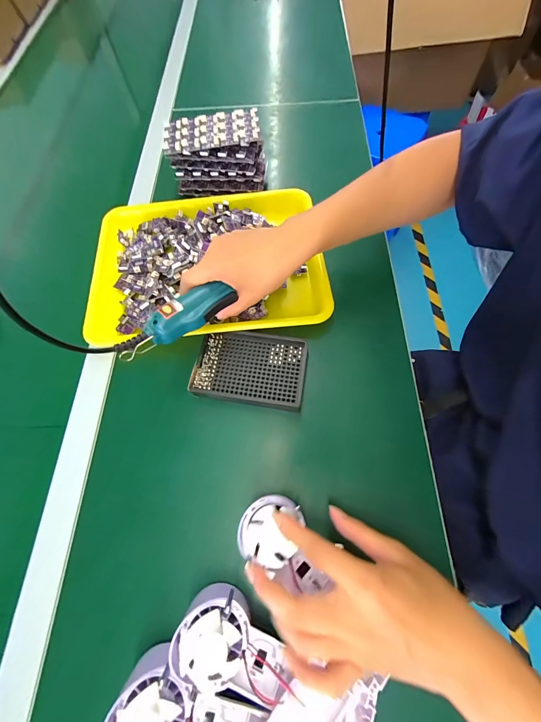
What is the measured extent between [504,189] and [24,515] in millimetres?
1271

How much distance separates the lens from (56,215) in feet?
4.52

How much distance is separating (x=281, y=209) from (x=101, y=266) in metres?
0.30

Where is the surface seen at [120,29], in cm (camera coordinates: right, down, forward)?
(-77.0, -170.3, 143.0)

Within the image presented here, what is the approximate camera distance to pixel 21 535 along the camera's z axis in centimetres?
80.3

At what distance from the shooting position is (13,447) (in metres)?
0.86

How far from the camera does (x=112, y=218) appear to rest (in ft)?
1.46

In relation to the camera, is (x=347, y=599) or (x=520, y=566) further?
(x=520, y=566)

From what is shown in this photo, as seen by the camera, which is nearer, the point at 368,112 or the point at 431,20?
the point at 368,112

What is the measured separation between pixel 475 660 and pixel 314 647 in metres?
0.11

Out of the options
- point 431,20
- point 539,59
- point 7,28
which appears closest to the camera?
point 7,28

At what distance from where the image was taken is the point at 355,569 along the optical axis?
0.676ft

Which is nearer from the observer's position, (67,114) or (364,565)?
(364,565)

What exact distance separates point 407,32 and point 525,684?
1962 millimetres

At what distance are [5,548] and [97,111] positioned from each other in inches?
62.26

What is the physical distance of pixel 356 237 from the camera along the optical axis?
333 millimetres

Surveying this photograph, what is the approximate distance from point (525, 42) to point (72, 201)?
236.9cm

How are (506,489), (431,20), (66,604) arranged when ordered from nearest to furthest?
(66,604) < (506,489) < (431,20)

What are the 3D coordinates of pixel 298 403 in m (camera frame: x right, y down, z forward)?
(0.034, 0.052, 0.334)

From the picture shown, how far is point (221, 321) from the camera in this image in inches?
14.59

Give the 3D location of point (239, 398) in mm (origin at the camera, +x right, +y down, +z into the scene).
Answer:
(-38, 46, 342)

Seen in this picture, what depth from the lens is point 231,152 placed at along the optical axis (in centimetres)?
42.6

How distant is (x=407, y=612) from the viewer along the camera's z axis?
0.633ft
